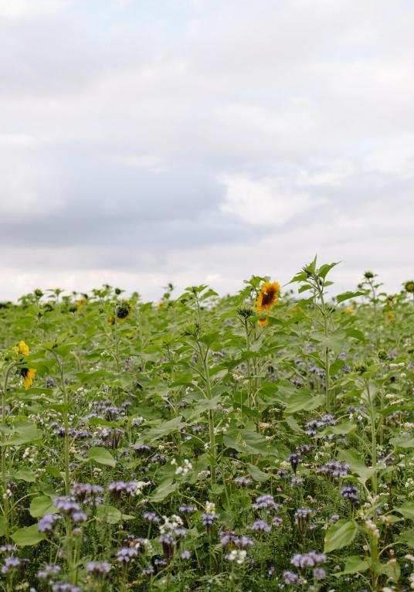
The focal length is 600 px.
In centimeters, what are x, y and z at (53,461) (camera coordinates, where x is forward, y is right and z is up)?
(517, -132, -143)

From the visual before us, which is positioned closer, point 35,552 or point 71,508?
point 71,508

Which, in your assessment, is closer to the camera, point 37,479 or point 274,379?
point 37,479

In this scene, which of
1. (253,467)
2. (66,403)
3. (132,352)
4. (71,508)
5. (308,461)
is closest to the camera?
(71,508)

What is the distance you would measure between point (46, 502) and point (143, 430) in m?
1.91

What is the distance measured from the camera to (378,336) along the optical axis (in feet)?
31.5

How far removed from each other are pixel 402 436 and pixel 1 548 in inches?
107

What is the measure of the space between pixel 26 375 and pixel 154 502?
58.6 inches

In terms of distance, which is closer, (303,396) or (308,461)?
(303,396)

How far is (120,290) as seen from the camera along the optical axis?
7.83 meters

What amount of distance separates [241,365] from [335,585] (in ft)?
13.4

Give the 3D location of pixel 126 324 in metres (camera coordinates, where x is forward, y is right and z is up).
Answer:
(7.19, -0.96, -0.35)

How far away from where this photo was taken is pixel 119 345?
23.6ft

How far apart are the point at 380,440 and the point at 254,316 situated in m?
2.23

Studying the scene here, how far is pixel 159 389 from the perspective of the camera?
15.0 ft

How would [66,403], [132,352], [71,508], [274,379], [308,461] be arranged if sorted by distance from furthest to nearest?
[274,379]
[132,352]
[308,461]
[66,403]
[71,508]

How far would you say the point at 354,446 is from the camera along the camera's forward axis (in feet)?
19.5

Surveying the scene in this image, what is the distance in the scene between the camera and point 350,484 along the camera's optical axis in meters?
4.58

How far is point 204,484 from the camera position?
457 cm

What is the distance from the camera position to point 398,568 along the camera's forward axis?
347 cm

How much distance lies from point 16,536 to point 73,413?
2.73 meters

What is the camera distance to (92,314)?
23.4 ft

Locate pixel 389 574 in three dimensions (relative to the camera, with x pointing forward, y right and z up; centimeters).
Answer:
(350, 106, -161)
